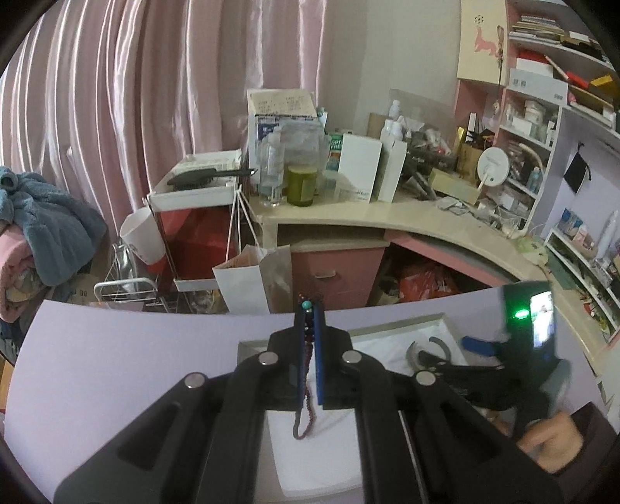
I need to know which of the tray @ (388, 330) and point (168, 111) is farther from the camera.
Point (168, 111), it's more distant.
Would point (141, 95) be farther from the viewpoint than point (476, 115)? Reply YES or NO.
NO
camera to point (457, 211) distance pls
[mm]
Roughly 724mm from the viewpoint.
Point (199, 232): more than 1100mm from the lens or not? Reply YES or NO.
NO
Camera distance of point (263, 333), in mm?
Around 292mm.
